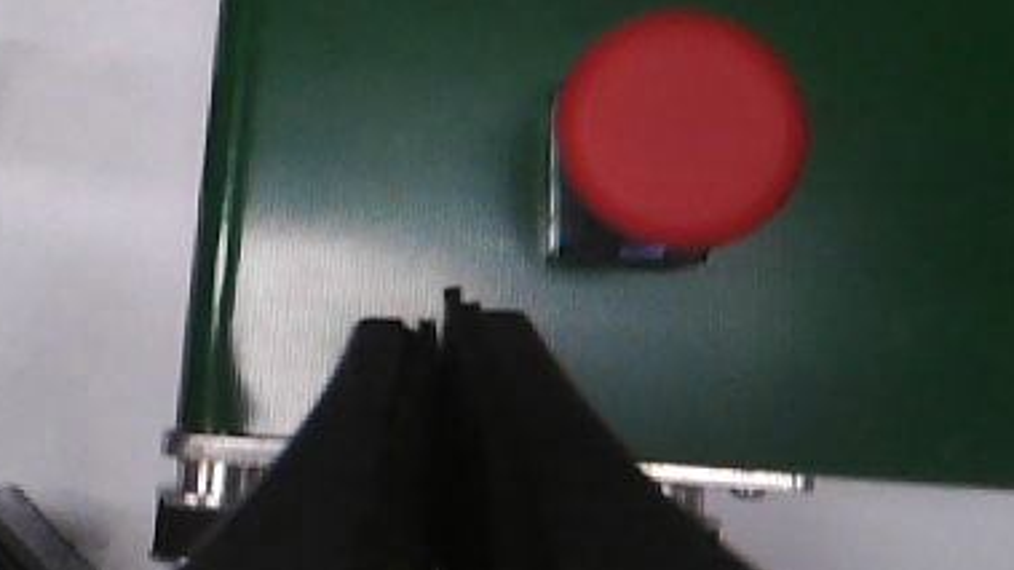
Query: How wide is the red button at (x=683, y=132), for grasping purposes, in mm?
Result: ~41 millimetres
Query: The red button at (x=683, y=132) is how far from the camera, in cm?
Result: ~21.3 centimetres
